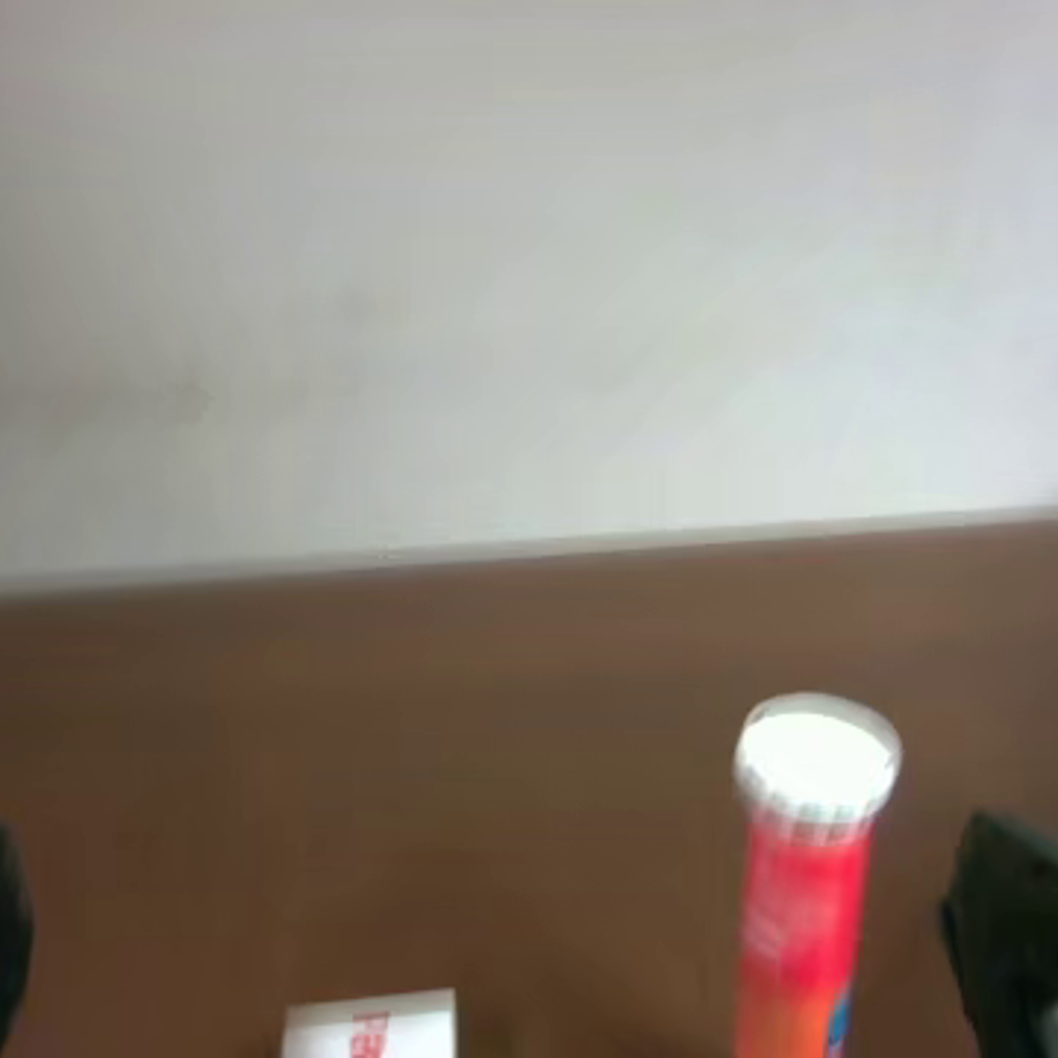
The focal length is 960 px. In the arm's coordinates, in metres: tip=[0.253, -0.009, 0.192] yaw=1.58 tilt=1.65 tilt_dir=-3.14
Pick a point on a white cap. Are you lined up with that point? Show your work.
White cap: at (818, 750)
Going straight down, the gripper lands: below the image
Offset right in the image ~ 0.072 m
Offset up in the image ~ 0.107 m
Image right, in the arm's axes = (cos(yaw), sin(yaw)) = (cos(1.58), sin(1.58)) = (-0.009, 1.000)
Image up, in the arm's axes = (-sin(yaw), cos(yaw)) = (-1.000, -0.009)
Move = offset right * image right + offset up * image up = 0.072 * (-0.009, 1.000) + 0.107 * (-1.000, -0.009) = (-0.108, 0.071) m
Goal = tip + move = (0.253, -0.009) + (-0.108, 0.071) = (0.145, 0.062) m
Length of the move = sqrt((-0.108)**2 + 0.071**2) = 0.129 m
Lined up (within 0.02 m)? 0.129 >= 0.02, so no
